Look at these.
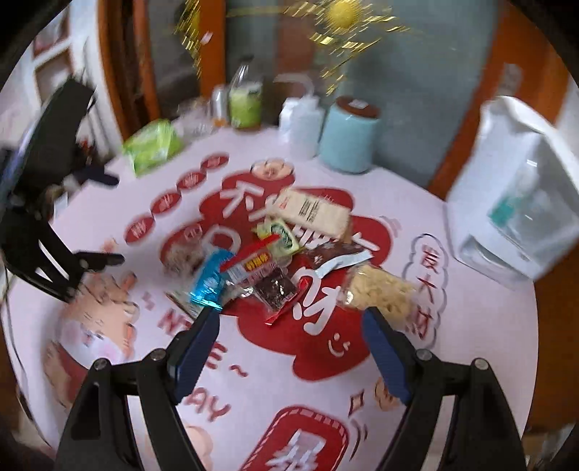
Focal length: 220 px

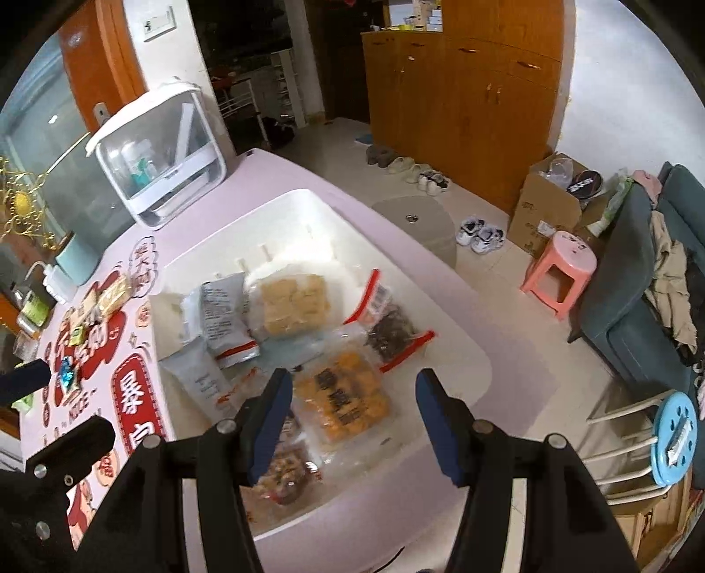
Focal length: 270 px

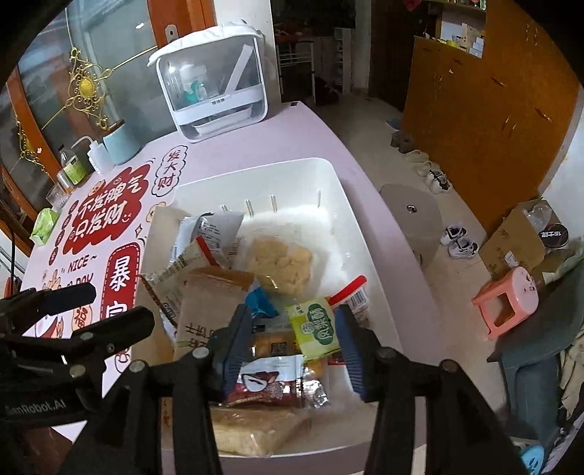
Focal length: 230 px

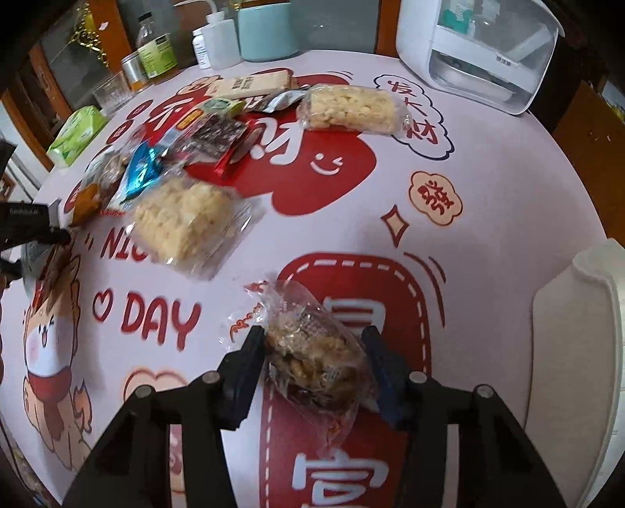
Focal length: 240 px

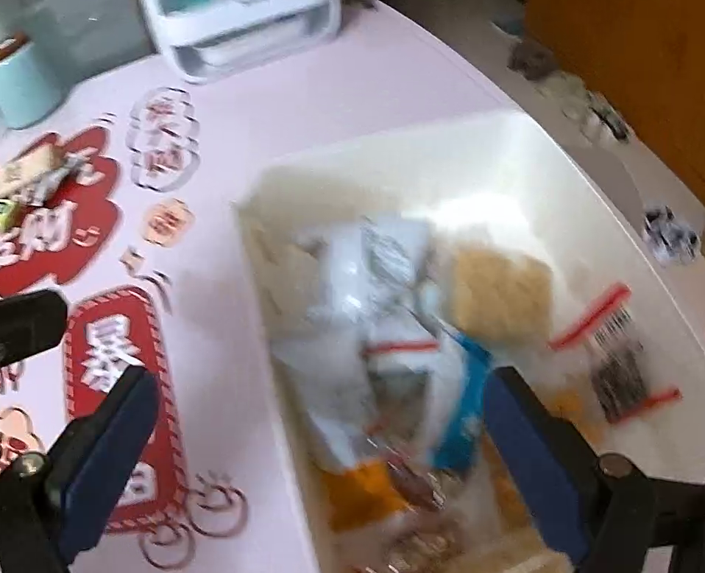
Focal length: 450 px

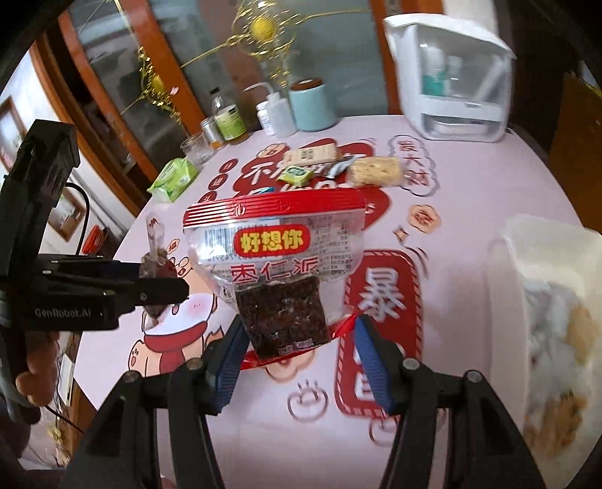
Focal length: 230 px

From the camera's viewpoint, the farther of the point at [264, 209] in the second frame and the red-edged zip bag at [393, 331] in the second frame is the point at [264, 209] in the second frame.
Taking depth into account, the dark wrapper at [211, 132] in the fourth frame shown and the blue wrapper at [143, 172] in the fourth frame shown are 7 centimetres apart.
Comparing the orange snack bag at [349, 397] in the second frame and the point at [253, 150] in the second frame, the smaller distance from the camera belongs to the orange snack bag at [349, 397] in the second frame.
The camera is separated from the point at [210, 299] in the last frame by 33 centimetres.
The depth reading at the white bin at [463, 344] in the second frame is 20 centimetres.
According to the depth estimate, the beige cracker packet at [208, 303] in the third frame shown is 19 centimetres from the camera.
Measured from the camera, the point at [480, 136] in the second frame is 123 centimetres away.
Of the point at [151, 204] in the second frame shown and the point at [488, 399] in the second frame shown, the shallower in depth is the point at [488, 399] in the second frame shown.
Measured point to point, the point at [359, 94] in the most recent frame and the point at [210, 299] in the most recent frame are 65 centimetres apart.
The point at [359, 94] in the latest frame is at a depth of 53 centimetres.
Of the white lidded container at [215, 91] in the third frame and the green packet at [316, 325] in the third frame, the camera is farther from the white lidded container.
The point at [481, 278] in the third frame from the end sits 14 centimetres from the camera.
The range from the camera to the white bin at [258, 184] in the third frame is 30 centimetres.
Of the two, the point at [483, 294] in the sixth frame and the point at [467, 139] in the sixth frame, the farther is the point at [467, 139] in the sixth frame.
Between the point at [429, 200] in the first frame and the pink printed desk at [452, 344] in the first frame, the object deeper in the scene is the point at [429, 200] in the first frame.
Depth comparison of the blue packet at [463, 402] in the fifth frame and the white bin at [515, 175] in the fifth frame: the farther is the white bin.
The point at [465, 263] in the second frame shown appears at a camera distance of 127 centimetres.
